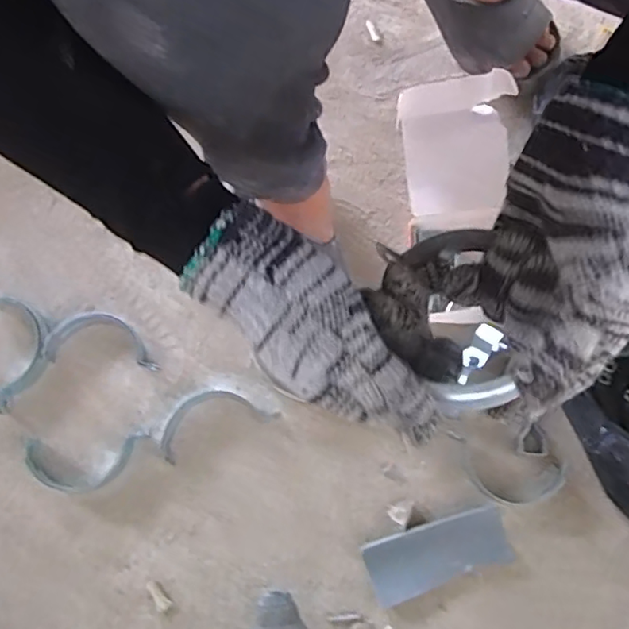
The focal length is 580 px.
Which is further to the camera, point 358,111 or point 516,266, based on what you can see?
point 358,111

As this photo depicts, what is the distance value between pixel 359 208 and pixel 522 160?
0.348 meters

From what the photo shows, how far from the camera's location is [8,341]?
1.957ft

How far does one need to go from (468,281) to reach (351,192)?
1.183 feet

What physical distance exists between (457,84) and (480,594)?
18.98 inches

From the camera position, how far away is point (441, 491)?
543 millimetres

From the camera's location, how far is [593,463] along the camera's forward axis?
1.754ft

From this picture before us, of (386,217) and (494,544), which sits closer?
(494,544)

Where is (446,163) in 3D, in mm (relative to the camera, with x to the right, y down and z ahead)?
(136, -155, 592)

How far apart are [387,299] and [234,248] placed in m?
0.084

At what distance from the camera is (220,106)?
0.301m

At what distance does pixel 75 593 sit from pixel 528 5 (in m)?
0.751

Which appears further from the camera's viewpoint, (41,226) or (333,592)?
(41,226)

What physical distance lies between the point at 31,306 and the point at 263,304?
1.389ft

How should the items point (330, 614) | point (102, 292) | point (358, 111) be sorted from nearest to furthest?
point (330, 614)
point (102, 292)
point (358, 111)

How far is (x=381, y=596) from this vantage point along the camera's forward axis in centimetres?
51.9

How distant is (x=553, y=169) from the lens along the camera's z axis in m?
0.270

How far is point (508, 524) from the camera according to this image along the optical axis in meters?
0.532

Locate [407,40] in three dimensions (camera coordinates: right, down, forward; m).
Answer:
(0.111, -0.328, 0.692)

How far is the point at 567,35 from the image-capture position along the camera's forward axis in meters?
0.693

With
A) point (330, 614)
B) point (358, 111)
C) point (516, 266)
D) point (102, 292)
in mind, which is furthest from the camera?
point (358, 111)

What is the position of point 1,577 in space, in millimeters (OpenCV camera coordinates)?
(-285, 240, 525)

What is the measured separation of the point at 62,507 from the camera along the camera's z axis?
1.799ft
